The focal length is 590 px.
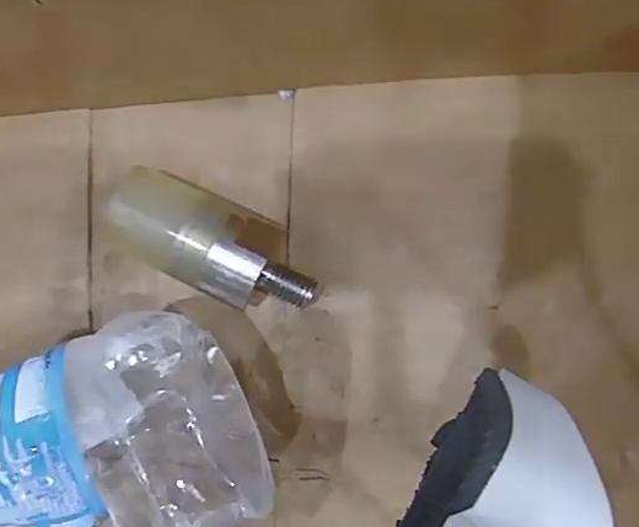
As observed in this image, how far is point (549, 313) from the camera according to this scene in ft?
0.574

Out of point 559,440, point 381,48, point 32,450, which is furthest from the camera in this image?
point 381,48

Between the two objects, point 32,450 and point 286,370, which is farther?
point 286,370

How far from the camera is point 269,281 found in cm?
16.5

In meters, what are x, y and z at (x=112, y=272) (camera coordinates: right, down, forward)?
(-0.065, 0.001, 0.175)

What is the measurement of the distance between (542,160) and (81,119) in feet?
0.429

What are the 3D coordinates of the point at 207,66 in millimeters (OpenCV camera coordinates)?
(-29, -49, 150)

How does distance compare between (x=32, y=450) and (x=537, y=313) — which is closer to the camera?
(x=32, y=450)

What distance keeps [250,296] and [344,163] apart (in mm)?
46

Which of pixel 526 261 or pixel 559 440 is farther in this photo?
pixel 526 261

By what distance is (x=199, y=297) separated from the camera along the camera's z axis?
0.575 ft

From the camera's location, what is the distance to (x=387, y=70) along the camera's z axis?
0.167 metres

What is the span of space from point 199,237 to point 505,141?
8.6 cm

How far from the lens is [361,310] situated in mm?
175

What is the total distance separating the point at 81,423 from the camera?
0.125 metres

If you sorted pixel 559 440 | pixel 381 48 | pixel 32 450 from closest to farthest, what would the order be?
pixel 559 440
pixel 32 450
pixel 381 48

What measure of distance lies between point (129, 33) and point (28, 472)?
10.3 centimetres

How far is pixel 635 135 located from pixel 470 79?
0.147 ft

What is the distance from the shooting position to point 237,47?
141 millimetres

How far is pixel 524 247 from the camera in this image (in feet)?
0.575

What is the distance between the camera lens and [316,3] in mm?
123

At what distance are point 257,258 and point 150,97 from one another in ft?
0.184

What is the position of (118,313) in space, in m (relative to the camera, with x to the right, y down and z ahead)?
(-0.064, 0.014, 0.175)
